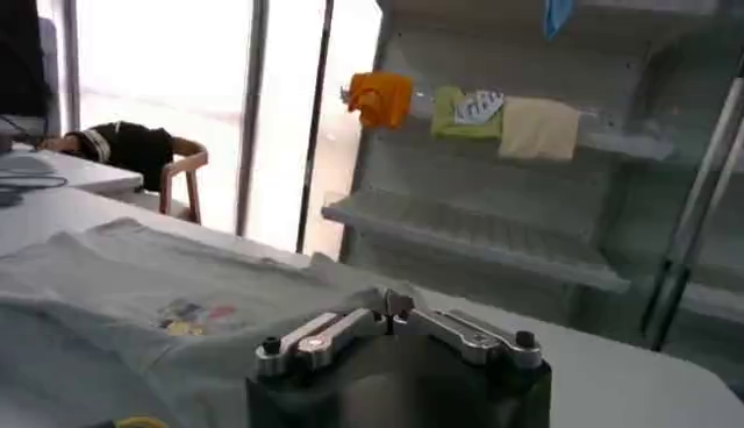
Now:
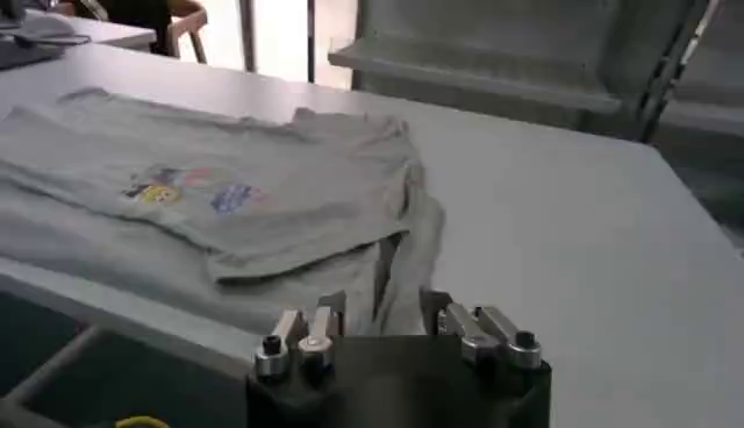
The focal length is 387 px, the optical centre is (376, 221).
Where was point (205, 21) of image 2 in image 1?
[205, 161]
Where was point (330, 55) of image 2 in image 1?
[324, 208]
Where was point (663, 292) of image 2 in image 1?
out of view
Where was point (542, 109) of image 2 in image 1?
[539, 275]
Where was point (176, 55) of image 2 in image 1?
[165, 192]
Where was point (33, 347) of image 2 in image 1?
out of view
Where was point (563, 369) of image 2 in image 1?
out of view
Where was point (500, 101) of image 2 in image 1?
[495, 263]
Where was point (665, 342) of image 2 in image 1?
out of view
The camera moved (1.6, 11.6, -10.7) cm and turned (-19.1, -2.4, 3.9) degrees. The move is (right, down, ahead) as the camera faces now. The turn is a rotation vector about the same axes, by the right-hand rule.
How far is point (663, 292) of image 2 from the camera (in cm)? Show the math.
Same point in image 1: out of view, so can't triangulate
Depth by eye ≈ 34.2 cm
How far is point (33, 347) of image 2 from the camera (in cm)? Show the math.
Same point in image 1: out of view, so can't triangulate
Depth by eye ≈ 99.4 cm
